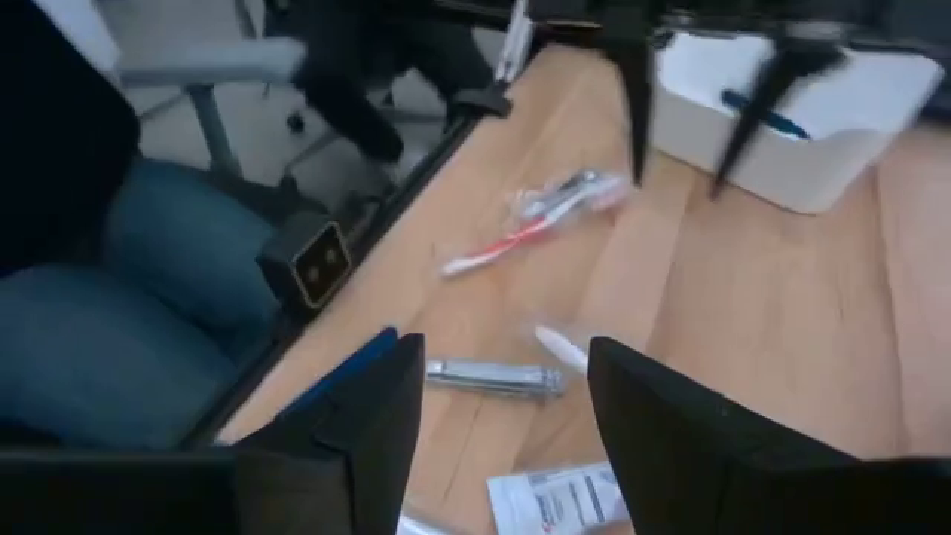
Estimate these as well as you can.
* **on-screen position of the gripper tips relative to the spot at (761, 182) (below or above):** below
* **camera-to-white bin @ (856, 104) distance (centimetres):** 39
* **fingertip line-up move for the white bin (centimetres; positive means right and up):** (+30, +5)
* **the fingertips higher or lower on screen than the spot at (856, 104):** lower
